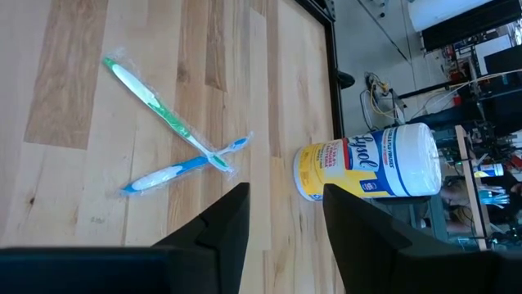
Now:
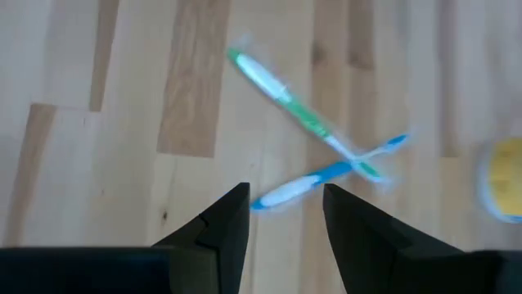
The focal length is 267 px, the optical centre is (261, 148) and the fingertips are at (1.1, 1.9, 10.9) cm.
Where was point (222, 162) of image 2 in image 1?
[96, 154]
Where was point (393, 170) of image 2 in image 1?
[238, 164]
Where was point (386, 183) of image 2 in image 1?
[233, 173]
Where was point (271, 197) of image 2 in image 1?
[141, 183]
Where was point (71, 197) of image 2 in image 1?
out of view
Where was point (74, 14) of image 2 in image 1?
out of view
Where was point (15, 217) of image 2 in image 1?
out of view
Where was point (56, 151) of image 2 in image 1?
out of view
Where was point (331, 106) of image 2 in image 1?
[192, 113]
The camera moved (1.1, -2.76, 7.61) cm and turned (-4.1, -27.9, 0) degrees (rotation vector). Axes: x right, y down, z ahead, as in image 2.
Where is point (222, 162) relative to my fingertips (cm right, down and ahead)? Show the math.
Match in image 1: (96, 154)
Lens distortion: small
Corrected for the turn = (96, 154) rotated by (4.1, 27.9, 0) degrees = (243, 135)
Disparity in y = 135 - 162 = -27 px
Pixels from centre = 135 - 148 = -13 px
Depth = (focal length · move down - pixels from centre · move ahead) / disparity = (267 · (-2.76) - (-13) · 7.61) / (-27) = (-736.92 - (-98.93)) / (-27) = -637.99 / (-27) = 23.6 cm
Right of the camera = (x - centre x) · depth / focal length = (222 - 261) · 23.6 / 267 = -3.4 cm
Down from the camera = (y - centre y) · depth / focal length = (162 - 148) · 23.6 / 267 = 1.2 cm
From the fingertips = (right, down, depth) - fingertips = (-3.4, 1.2, 23.6) - (1.1, 1.9, 10.9) = (-4.5, -0.7, 12.7) cm
Would closing now pinch that exact spot? no
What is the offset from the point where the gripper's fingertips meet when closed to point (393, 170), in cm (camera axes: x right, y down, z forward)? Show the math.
Match in image 1: (238, 164)
Lens distortion: small
Corrected for the turn = (238, 164) rotated by (4.1, 27.9, 0) degrees = (374, 145)
Disparity in y = 145 - 170 = -25 px
Pixels from centre = 145 - 148 = -3 px
Depth = (focal length · move down - pixels from centre · move ahead) / disparity = (267 · (-2.76) - (-3) · 7.61) / (-25) = (-736.92 - (-22.83)) / (-25) = -714.09 / (-25) = 28.6 cm
Right of the camera ≈ 14.3 cm
Down from the camera ≈ 2.4 cm
From the fingertips = (right, down, depth) - fingertips = (14.3, 2.4, 28.6) - (1.1, 1.9, 10.9) = (13.2, 0.5, 17.7) cm
Would closing now pinch that exact spot? no
